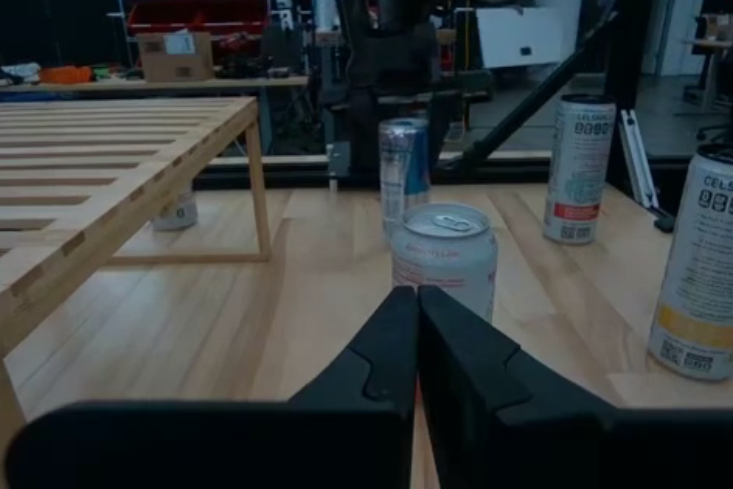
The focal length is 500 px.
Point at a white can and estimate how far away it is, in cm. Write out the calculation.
Location: (444, 247)
Opposite edges: (393, 262), (496, 262)
Span in pixels = 496 - 393 = 103 px
True span ≈ 6.0 cm
Distance = focal length * true span / span in pixels = 500 * 6.0 / 103 = 29.1 cm
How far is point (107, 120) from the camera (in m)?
0.380
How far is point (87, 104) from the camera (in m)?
0.453
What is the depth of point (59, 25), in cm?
350.5
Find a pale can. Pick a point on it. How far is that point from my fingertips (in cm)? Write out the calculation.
Where the fingertips would meet: at (424, 315), depth ≈ 11.0 cm
Pale can: at (402, 134), depth ≈ 49.7 cm
Forward = object depth - fingertip depth = 49.7 - 11.0 = 38.7 cm
Right of the fingertips ≈ 1.5 cm
Down from the fingertips ≈ -11.1 cm
Straight-line distance = sqrt(forward^2 + right^2 + down^2) = sqrt(38.7^2 + 1.5^2 + (-11.1)^2) = 40.3 cm
